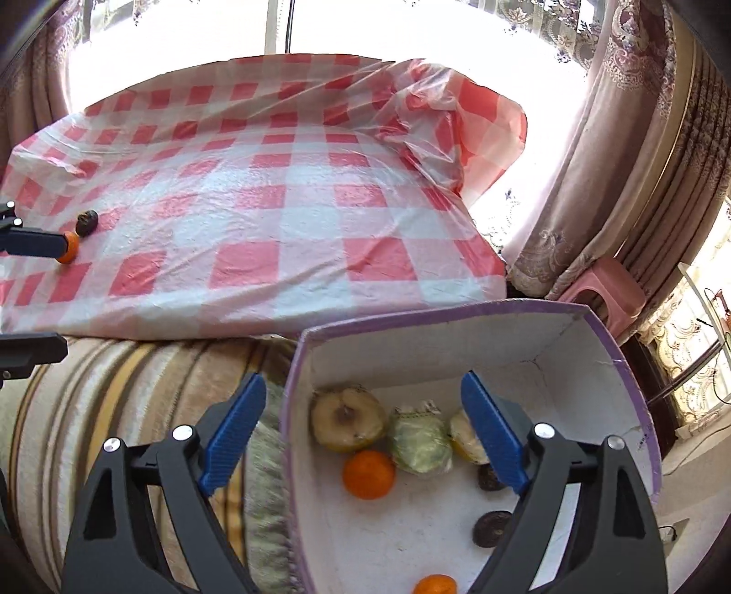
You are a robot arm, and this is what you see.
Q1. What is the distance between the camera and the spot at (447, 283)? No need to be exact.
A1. 23 cm

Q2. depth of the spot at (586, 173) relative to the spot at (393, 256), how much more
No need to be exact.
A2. 39 cm

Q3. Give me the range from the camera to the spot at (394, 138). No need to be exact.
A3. 41 cm

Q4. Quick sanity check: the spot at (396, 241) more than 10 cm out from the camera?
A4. yes

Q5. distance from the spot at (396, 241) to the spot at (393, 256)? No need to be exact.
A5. 2 cm

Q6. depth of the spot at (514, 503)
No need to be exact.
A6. 20 cm

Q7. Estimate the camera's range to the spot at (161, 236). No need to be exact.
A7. 23 cm

